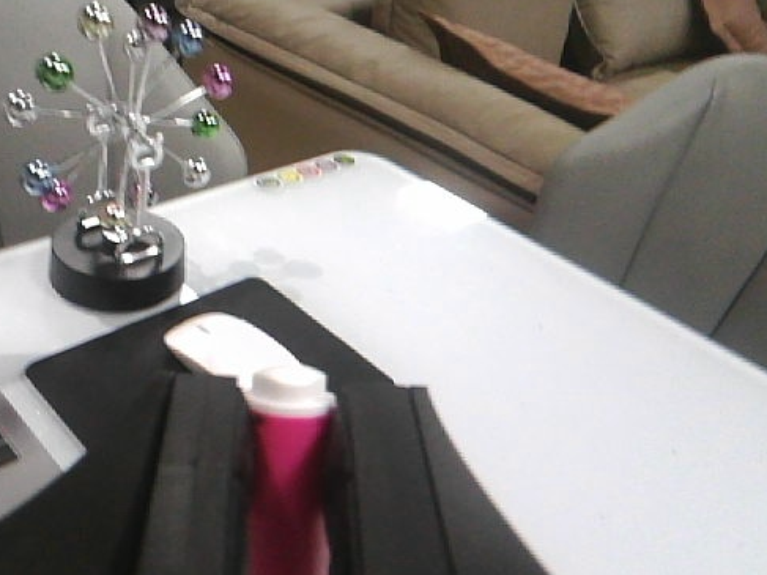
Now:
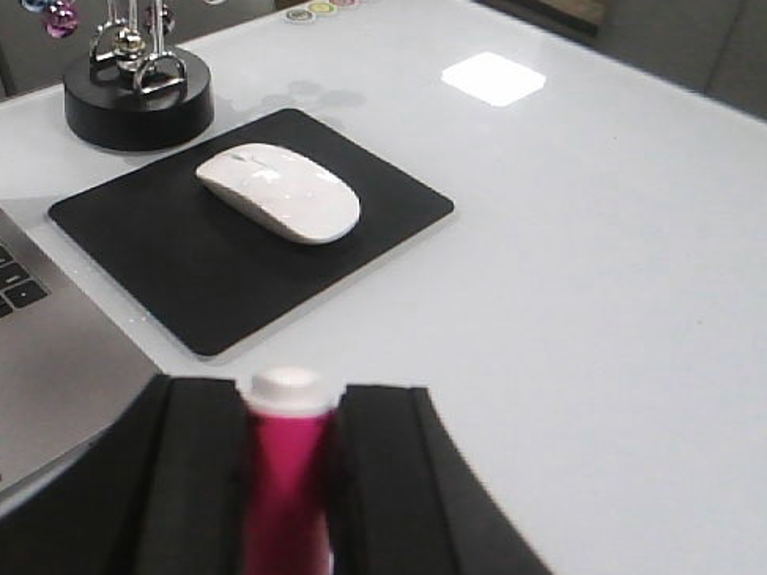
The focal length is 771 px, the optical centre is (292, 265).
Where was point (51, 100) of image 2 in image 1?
[35, 254]
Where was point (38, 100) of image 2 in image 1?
[24, 254]
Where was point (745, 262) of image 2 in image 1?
[646, 457]
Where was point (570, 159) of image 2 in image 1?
[500, 345]
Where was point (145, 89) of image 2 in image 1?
[125, 257]
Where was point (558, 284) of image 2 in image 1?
[481, 470]
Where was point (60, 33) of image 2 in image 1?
[54, 208]
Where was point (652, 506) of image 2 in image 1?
out of view
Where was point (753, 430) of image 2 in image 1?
out of view
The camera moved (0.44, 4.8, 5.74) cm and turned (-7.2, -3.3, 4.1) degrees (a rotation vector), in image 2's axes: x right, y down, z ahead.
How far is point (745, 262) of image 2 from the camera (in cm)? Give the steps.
In image 1: (646, 457)
Lens distortion: small
Corrected for the turn = (646, 457) rotated by (7.2, 3.3, -4.1) degrees = (703, 333)
Shift in y = 333 − 262 = 71 px
Pixels from centre = 333 − 265 = 68 px
Depth = (focal length × move down − pixels from centre × move ahead) / shift = (771 × 4.8 − 68 × 5.74) / 71 = (3700.8 − 390.32) / 71 = 3310.48 / 71 = 46.6 cm
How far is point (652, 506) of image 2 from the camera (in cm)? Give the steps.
In image 1: out of view, so can't triangulate
Depth by eye ≈ 34.5 cm
